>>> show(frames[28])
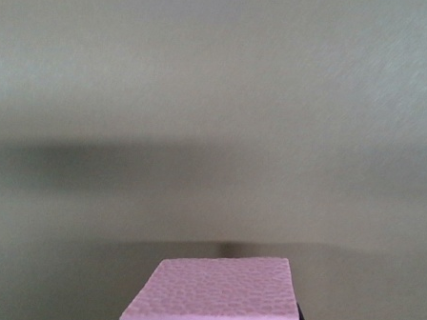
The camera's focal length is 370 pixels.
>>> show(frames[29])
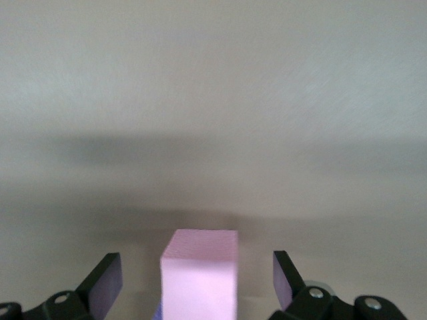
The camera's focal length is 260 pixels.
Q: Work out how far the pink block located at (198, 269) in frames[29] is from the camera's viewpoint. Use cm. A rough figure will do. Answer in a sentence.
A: The camera is 18 cm from the pink block located at (198, 269) in frames[29].
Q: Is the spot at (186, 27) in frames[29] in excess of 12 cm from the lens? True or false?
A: True
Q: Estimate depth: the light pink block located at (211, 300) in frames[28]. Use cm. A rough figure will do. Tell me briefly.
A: Somewhere near 12 cm.
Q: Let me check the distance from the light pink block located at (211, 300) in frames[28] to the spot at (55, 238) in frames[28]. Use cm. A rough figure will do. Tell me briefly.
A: Roughly 14 cm.
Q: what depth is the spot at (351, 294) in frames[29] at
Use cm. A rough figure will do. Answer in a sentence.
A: The camera is 25 cm from the spot at (351, 294) in frames[29].
